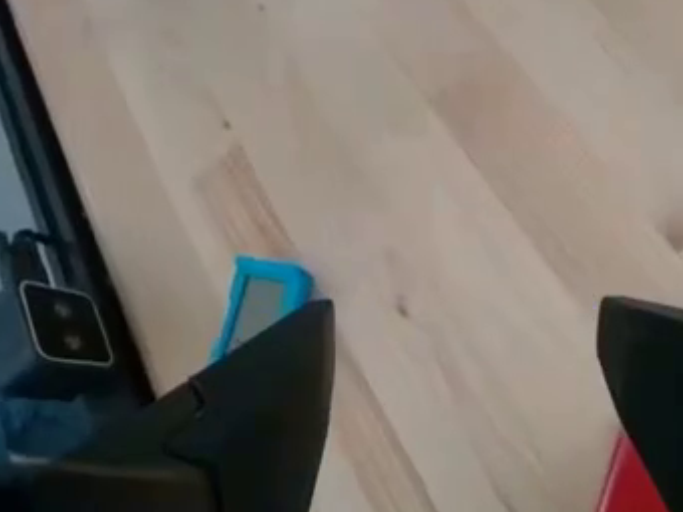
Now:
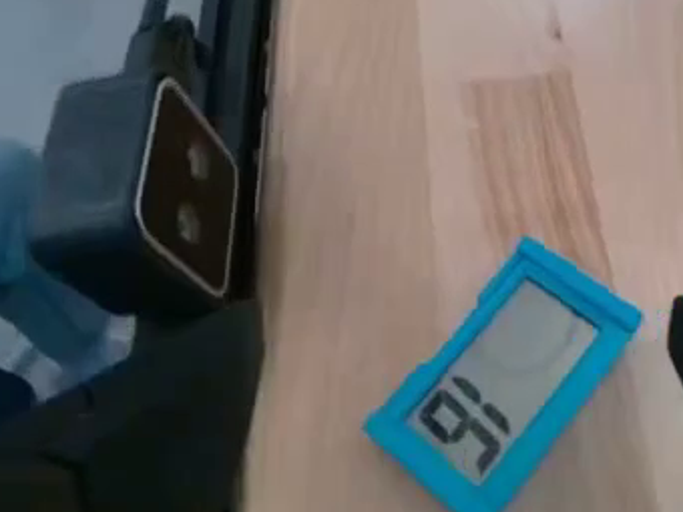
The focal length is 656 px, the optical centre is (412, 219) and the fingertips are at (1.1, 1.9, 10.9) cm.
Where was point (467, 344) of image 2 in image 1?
[233, 322]
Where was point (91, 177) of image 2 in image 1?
[10, 347]
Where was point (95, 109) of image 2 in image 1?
out of view
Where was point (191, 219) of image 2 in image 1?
[74, 337]
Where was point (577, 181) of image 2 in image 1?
[263, 206]
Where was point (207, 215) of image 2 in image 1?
[82, 330]
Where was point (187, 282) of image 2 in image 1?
[88, 367]
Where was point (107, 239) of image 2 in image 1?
[33, 371]
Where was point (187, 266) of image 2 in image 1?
[83, 360]
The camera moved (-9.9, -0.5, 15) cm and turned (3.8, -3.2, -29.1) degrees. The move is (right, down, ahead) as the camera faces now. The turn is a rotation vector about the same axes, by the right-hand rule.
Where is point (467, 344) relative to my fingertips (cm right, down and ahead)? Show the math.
Match in image 1: (233, 322)
Lens distortion: small
With the camera's turn undone = (233, 322) rotated by (-3.8, 3.2, 29.1) degrees = (231, 272)
Disparity in x = 231 - 467 = -236 px
Pixels from centre = 231 - 412 = -181 px
Depth = (focal length · move right - pixels from centre · move ahead) / disparity = (656 · (-9.9) - (-181) · 15) / (-236) = (-6494.4 - (-2715)) / (-236) = -3779.4 / (-236) = 16.0 cm
Right of the camera = (x - centre x) · depth / focal length = (467 - 412) · 16.0 / 656 = 1.3 cm
Down from the camera = (y - centre y) · depth / focal length = (344 - 219) · 16.0 / 656 = 3.0 cm
From the fingertips = (right, down, depth) - fingertips = (1.3, 3.0, 16.0) - (1.1, 1.9, 10.9) = (0.2, 1.1, 5.1) cm
Between the fingers? no
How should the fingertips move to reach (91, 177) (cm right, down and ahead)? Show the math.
Match in image 1: (10, 347)
Lens distortion: too large to triangulate
Estimated depth ≈ 13.6 cm
Right of the camera = (x - centre x) · depth / focal length = (91 - 412) · 13.6 / 656 = -6.7 cm
Down from the camera = (y - centre y) · depth / focal length = (177 - 219) · 13.6 / 656 = -0.9 cm
From the fingertips = (right, down, depth) - fingertips = (-6.7, -0.9, 13.6) - (1.1, 1.9, 10.9) = (-7.8, -2.8, 2.7) cm
Between the fingers? no
